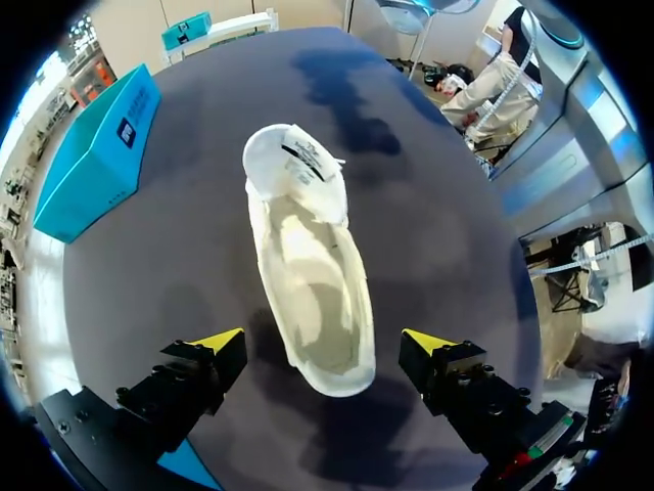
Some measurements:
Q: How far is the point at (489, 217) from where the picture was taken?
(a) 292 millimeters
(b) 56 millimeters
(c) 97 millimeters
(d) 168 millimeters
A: a
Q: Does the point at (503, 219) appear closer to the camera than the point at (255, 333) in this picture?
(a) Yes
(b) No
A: b
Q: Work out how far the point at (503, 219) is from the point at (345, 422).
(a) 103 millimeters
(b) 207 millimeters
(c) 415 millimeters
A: c
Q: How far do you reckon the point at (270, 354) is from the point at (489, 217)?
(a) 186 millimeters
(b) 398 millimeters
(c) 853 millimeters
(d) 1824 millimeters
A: b
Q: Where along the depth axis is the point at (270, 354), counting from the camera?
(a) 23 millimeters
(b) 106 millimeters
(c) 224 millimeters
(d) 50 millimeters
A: c
